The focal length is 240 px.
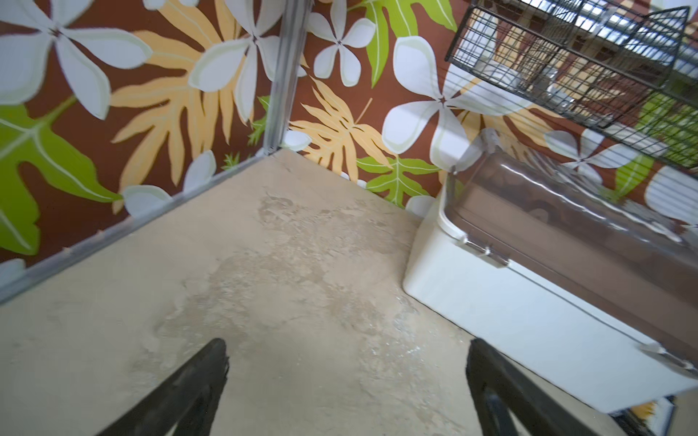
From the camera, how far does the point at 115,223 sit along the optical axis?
334 millimetres

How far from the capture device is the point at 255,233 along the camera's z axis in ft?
1.169

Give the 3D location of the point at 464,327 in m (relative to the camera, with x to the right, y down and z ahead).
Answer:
(0.167, 0.150, 0.350)

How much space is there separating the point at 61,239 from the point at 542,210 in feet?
1.746

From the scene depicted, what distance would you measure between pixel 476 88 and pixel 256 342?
0.518m

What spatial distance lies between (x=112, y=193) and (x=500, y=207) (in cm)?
46.9

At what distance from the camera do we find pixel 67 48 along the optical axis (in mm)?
217

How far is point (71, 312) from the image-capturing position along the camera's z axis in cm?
21.7

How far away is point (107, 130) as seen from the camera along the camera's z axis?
10.85 inches

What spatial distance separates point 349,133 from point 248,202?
28.1 cm

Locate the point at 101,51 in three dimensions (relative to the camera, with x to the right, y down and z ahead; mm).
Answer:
(-241, -150, 239)

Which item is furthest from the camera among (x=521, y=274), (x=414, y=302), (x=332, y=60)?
(x=332, y=60)

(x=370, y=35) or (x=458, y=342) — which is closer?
(x=458, y=342)

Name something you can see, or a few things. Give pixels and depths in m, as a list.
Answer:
- brown lid (547, 251): 0.262 m

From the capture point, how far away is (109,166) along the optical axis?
295mm

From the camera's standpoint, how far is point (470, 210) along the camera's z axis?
27.9cm

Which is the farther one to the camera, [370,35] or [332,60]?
[332,60]

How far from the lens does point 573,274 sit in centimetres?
26.0
